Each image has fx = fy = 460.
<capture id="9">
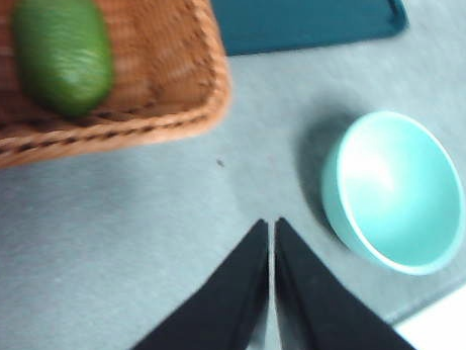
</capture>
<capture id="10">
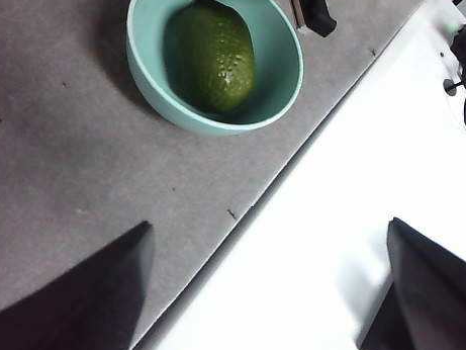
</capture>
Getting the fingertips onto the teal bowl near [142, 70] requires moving 76 mm to the left, 6 mm up and 156 mm forward.
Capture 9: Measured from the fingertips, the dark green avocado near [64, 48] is 186 mm away.
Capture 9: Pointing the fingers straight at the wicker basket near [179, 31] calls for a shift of 64 mm to the left and 20 mm up.
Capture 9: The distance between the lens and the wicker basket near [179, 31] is 312 mm.
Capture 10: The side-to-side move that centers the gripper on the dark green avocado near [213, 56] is 39 mm to the left.
